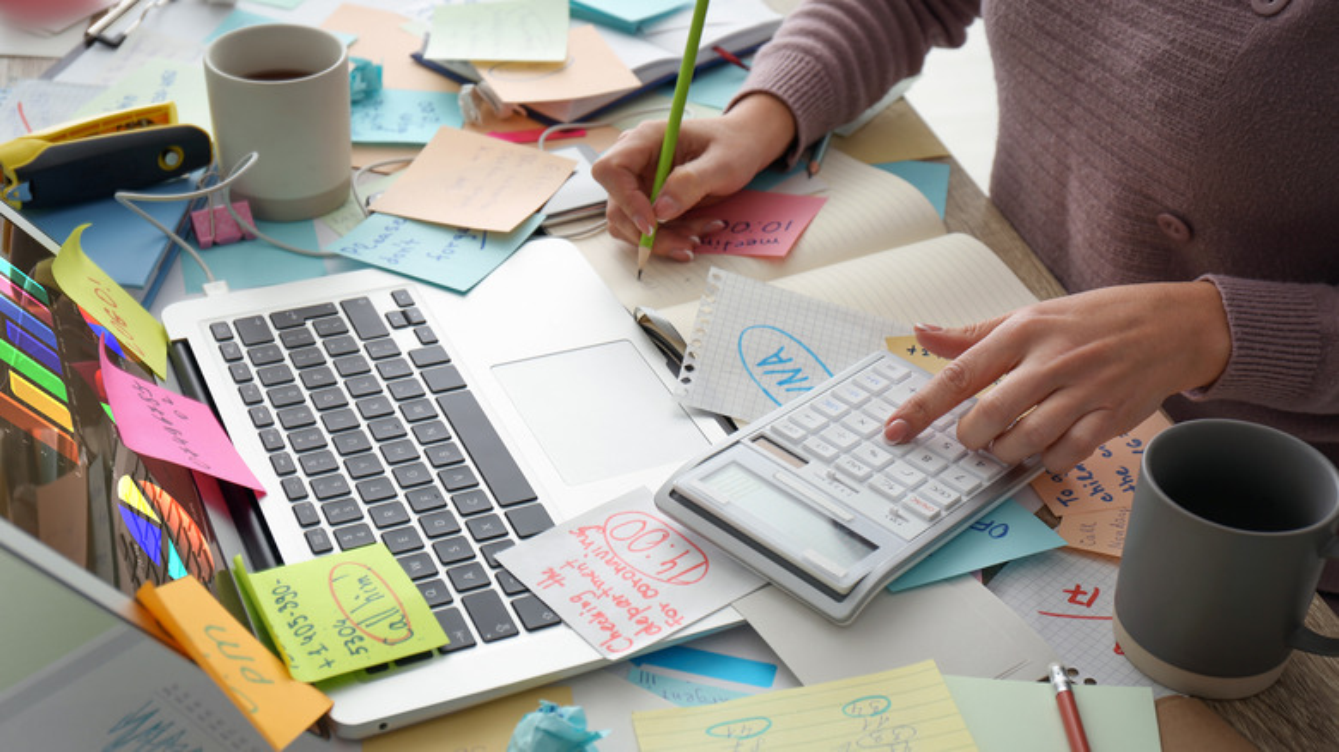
In this picture, how far from the camera is the blue sticky note located at (433, 249)?
89.4 cm or so.
Please tell me the depth of the yellow sticky note located at (342, 612) as seen from the camera.
Roughly 68.3 cm from the viewpoint.
distance from camera to the laptop keyboard?
Its depth is about 76.0 cm.
Looking at this photo, what's the depth of the white calculator?
73.7 cm or so.
How far does the camera sit from the handwritten note located at (625, 576)?
Depth: 71.5 cm.
Find which of the surface at (122, 24) and the surface at (1200, 304) lies farther from the camera.
That's the surface at (122, 24).
Is the separation between the surface at (225, 306) and the camera under 36 cm? Answer yes or no.
no
Distance between the handwritten note located at (625, 576) and the laptop keyboard located at (388, 454) please
~12.0 cm
